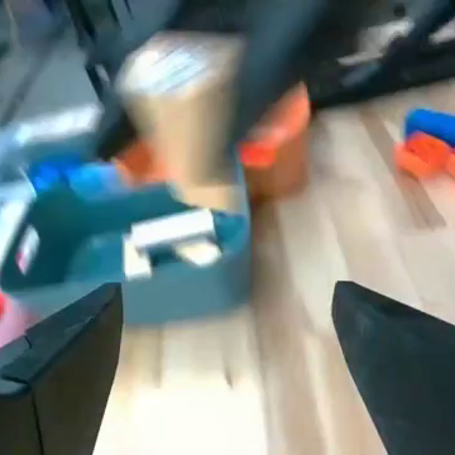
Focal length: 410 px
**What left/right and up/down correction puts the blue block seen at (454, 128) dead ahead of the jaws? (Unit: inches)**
right by 9.3, up by 0.7

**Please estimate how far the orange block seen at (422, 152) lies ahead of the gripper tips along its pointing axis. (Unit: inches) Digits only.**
11.1

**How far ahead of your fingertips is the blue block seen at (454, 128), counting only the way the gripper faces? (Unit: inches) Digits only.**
11.6

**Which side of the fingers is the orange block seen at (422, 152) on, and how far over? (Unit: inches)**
right by 8.0

